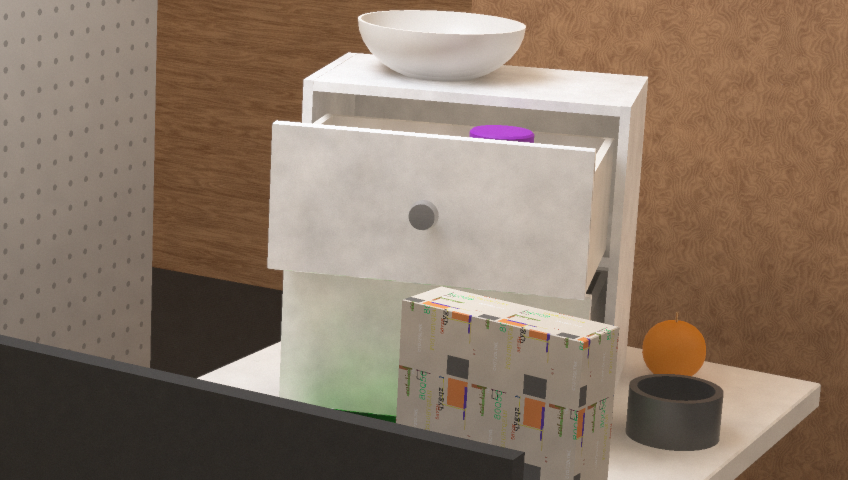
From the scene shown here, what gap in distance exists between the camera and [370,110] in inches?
86.77

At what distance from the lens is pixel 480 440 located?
64.75 inches

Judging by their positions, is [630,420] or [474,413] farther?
[630,420]

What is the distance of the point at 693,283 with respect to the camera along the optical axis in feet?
8.062

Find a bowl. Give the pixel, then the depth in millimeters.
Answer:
(440, 48), 1990 millimeters

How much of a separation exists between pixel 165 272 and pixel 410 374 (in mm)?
3374

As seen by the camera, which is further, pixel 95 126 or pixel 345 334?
pixel 95 126

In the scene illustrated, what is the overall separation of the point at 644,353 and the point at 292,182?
486mm

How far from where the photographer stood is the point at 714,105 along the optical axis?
2.401 m

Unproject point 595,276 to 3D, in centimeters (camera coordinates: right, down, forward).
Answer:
(17.7, 3.8, 208.7)

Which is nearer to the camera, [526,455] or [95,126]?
[526,455]

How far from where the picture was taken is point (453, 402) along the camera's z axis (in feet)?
5.425

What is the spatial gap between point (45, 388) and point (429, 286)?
440 millimetres

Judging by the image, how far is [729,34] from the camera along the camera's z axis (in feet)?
7.796

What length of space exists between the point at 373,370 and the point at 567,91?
34.4 cm

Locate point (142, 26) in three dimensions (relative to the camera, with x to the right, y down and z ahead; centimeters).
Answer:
(-34.3, -26.0, 246.6)

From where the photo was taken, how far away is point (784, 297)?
2406 millimetres

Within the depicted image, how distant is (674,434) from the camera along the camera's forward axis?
6.318 feet
